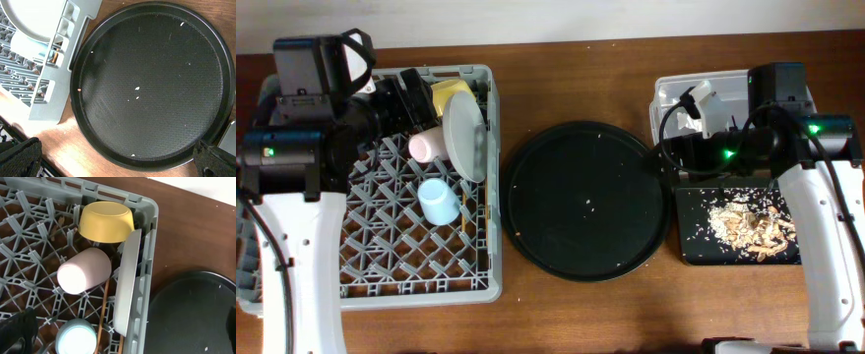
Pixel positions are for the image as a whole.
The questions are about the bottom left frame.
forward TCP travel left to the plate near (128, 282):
153 millimeters
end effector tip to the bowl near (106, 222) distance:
287 millimeters
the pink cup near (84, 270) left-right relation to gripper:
Left
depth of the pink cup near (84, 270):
331 millimeters
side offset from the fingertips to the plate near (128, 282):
Left: 6 millimeters
